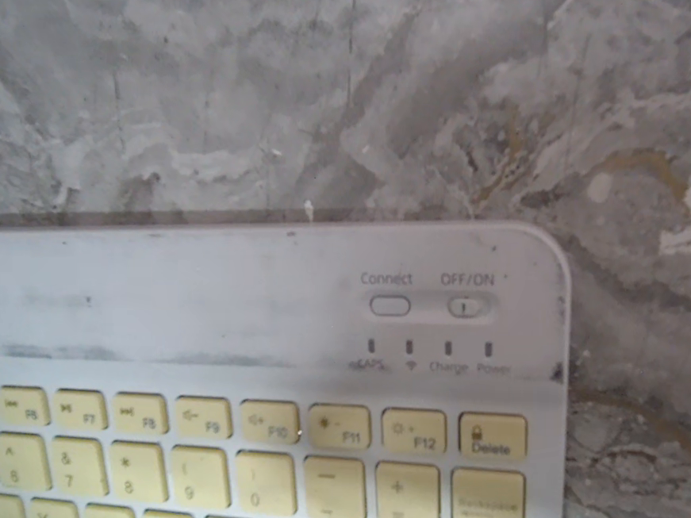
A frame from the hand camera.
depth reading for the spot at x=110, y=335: 13.4 centimeters.
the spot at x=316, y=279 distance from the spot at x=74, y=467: 8.2 centimeters.
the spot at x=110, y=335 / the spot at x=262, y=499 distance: 5.0 centimeters.
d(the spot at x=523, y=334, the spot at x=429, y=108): 4.5 centimeters.
